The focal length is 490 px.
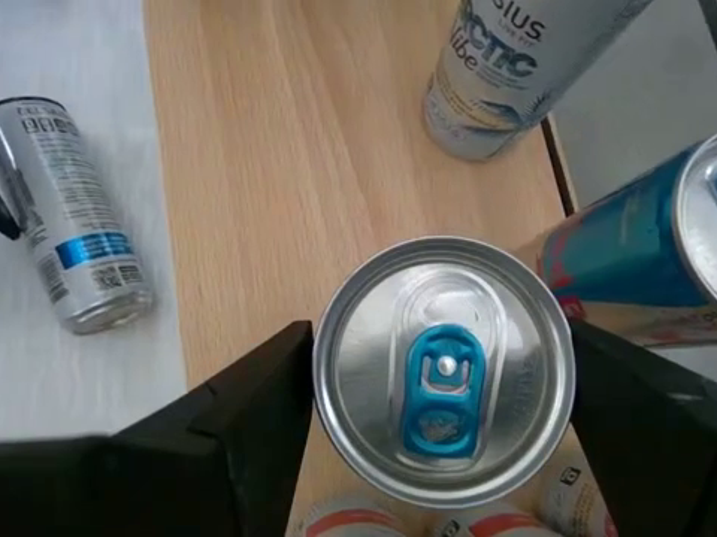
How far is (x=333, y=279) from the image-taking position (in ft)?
0.775

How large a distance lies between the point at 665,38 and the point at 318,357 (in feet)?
5.475

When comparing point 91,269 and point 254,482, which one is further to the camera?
point 91,269

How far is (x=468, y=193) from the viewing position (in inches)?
9.88

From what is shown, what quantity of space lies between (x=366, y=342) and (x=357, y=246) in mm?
145

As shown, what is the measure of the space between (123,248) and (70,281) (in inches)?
1.45

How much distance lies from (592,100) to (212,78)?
129.3cm

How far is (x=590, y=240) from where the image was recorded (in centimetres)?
13.8

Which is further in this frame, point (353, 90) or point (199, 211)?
point (353, 90)

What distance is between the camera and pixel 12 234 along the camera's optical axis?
0.312 m

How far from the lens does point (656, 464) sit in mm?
69

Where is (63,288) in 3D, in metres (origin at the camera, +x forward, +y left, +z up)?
(0.309, 0.183, -0.013)

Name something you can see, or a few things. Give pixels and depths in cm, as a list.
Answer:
- pale can (504,73): 17.3 cm

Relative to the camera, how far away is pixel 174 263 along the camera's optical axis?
0.223m

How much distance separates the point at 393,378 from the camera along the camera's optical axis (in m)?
0.097

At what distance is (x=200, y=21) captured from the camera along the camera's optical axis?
0.252 meters

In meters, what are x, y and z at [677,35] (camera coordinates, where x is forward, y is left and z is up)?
(1.337, -0.925, 0.677)

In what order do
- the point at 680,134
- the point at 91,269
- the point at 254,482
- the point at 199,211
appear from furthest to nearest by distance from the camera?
the point at 680,134, the point at 91,269, the point at 199,211, the point at 254,482
